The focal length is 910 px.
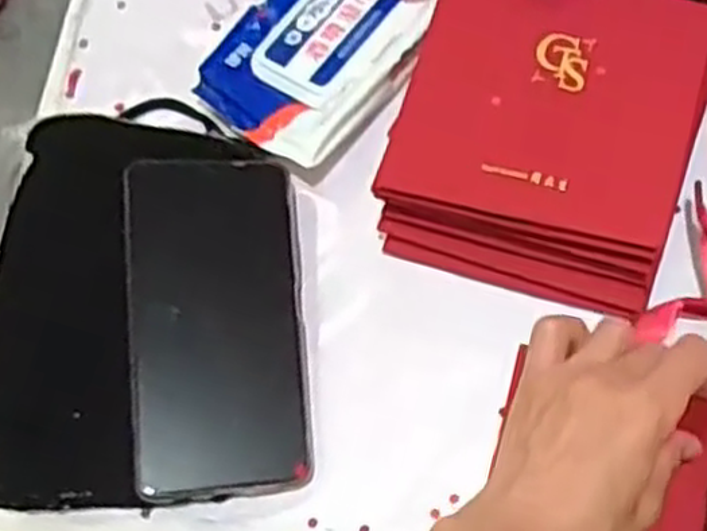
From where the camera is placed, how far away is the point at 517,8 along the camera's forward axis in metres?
0.47

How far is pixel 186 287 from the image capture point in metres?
0.47

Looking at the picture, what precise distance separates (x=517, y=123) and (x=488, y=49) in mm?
42

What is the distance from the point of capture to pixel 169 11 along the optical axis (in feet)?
1.91

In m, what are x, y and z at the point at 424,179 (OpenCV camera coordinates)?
(0.037, -0.040, 0.443)

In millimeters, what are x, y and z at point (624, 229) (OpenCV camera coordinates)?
(129, -18, 419)

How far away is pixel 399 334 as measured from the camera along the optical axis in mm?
490

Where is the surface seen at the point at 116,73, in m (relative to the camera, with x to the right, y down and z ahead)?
(-0.125, -0.106, 0.579)

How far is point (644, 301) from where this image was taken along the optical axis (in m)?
0.43

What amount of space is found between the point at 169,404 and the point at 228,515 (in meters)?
0.06

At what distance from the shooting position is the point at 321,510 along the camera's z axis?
0.45 m

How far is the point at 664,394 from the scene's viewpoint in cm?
34.1

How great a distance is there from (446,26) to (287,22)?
10.2 centimetres

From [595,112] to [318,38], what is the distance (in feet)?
0.53

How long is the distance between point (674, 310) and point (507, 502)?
0.460ft

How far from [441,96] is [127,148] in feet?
0.51

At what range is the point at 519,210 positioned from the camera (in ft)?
1.42

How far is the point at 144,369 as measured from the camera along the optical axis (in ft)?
1.49
